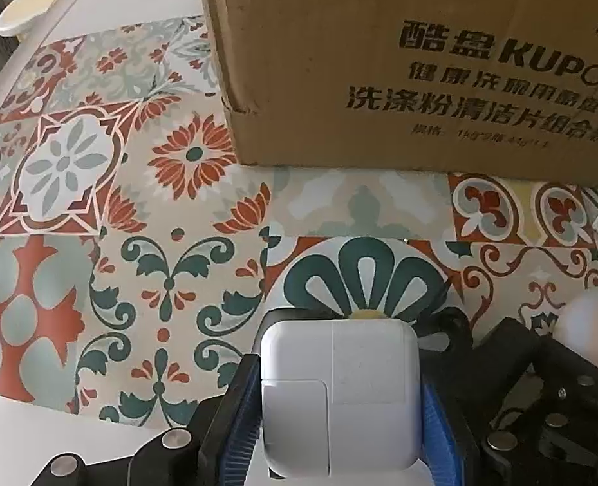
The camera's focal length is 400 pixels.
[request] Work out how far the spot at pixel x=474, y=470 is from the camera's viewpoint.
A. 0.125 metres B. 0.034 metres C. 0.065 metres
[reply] C.
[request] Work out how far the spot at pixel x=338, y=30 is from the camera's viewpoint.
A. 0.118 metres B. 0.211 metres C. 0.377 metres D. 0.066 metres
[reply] A.
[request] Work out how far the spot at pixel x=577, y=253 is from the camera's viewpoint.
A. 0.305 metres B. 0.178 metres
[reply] B.
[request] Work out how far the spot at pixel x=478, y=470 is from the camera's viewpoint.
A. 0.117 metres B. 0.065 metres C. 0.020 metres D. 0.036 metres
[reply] B.
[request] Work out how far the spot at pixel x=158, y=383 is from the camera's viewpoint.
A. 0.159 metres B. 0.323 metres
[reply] A.
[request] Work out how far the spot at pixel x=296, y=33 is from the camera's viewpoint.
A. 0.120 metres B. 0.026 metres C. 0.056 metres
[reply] A.
